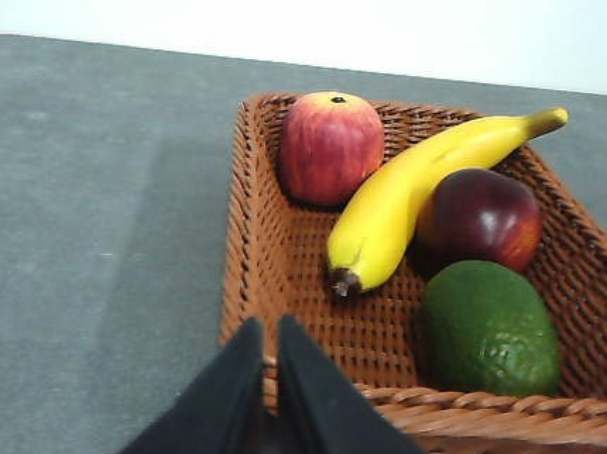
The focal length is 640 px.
Query: What advance is still needed to bring the fingertips level with the wicker basket located at (490, 430)? (in inches) Tell me briefly.
Result: Around 2.7 inches forward.
Query: The wicker basket located at (490, 430) is the target. How far do I shift sideways and vertically to align? (in inches) Tell me briefly.
Result: Slide 2.9 inches to the right and 3.3 inches down.
